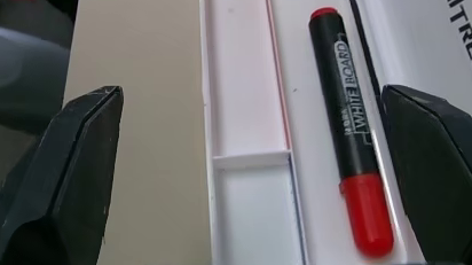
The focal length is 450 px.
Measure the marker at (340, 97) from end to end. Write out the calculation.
Real size ≈ 12.6 cm
Edges: (320, 9), (377, 256)
Size in the image = √((377 - 320)² + (256 - 9)²) = 253 px
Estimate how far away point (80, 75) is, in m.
0.253
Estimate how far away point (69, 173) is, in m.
0.084
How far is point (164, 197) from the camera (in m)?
0.213
